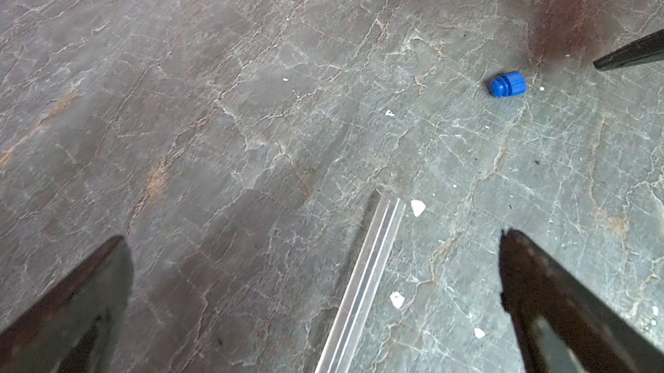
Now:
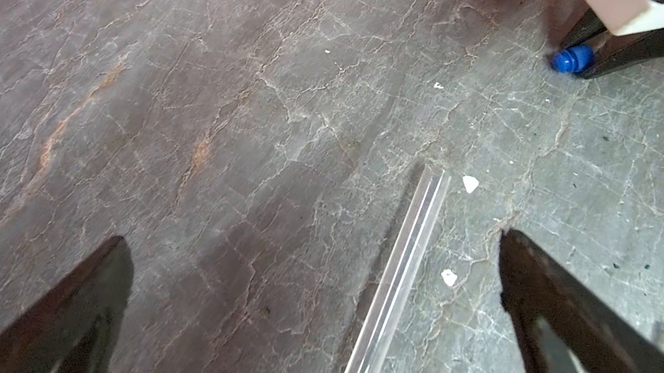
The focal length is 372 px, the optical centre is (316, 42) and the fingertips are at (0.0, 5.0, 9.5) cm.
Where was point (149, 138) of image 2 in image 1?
[101, 168]
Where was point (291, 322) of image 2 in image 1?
[243, 353]
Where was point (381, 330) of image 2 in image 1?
[340, 355]
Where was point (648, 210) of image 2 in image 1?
[573, 228]
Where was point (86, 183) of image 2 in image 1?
[30, 217]
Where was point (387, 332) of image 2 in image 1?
[346, 356]
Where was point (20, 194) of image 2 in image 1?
out of view
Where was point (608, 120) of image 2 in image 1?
[539, 145]
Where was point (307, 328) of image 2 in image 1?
[259, 358]
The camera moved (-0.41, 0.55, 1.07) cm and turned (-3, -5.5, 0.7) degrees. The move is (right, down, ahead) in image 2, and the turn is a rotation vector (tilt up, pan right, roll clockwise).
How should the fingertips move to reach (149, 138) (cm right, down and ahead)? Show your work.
Match in image 1: (101, 168)
Lens distortion: small
With the camera's turn undone = (101, 168) rotated by (3, 5.5, -0.7) degrees = (150, 143)
Disparity in y = 143 - 138 = 5 px, too small to triangulate
Estimated depth ≈ 25.7 cm
Right of the camera ≈ -11.5 cm
Down from the camera ≈ 6.2 cm
Offset = (right, down, depth) - fingertips = (-11.5, 6.2, 25.7) - (0.0, 5.0, 9.5) = (-11.5, 1.2, 16.2) cm
If I closed now, would that point be between the fingertips? no
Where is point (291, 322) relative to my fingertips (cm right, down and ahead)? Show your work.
Match in image 1: (243, 353)
Lens distortion: small
With the camera's turn undone = (243, 353) rotated by (3, 5.5, -0.7) degrees = (285, 318)
Disparity in x = 285 - 291 = -6 px, too small to triangulate
Estimated depth ≈ 19.5 cm
Right of the camera ≈ -1.3 cm
Down from the camera ≈ 13.8 cm
Offset = (right, down, depth) - fingertips = (-1.3, 13.8, 19.5) - (0.0, 5.0, 9.5) = (-1.3, 8.8, 10.0) cm
If I closed now, would that point be between the fingertips? no
